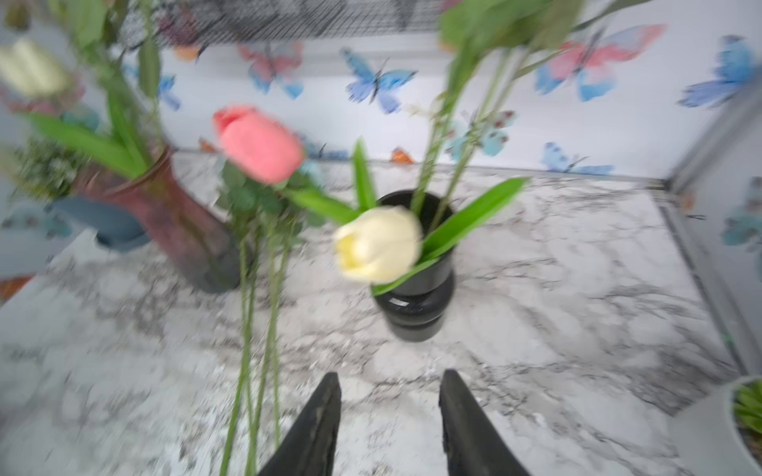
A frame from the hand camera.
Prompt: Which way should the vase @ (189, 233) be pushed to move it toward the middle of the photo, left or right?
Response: right

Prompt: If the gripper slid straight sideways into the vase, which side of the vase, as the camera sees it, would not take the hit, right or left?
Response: left

